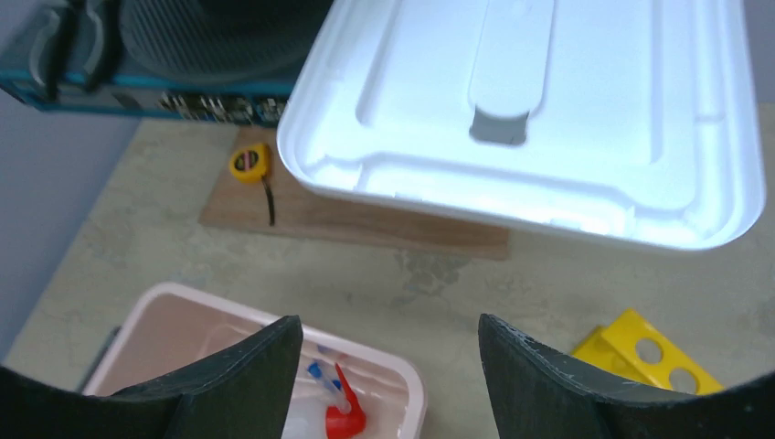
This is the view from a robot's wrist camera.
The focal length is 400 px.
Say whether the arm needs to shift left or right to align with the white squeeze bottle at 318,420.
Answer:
left
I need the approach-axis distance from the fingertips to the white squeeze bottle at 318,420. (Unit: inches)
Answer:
3.1
